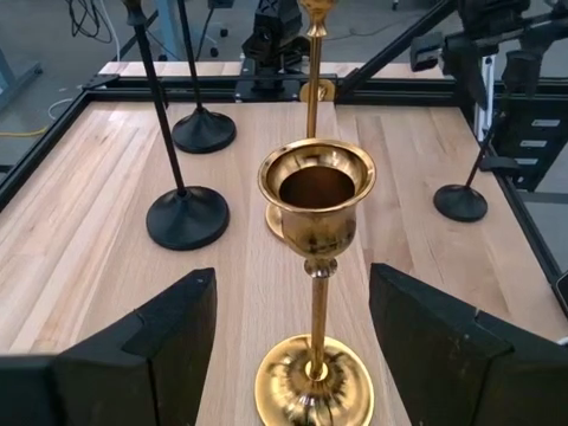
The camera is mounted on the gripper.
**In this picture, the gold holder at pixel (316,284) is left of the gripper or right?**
right

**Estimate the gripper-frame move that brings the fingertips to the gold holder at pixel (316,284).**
right 0.011 metres, down 0.020 metres, forward 0.034 metres

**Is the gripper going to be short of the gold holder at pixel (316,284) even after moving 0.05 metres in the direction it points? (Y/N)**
N

